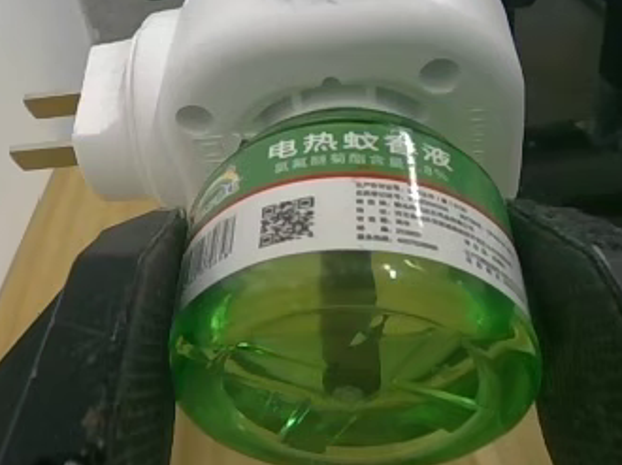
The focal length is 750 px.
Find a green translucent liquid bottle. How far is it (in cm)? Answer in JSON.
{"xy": [308, 275], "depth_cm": 7.2}
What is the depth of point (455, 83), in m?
0.095
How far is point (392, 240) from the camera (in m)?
0.073
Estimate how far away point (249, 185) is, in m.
0.082
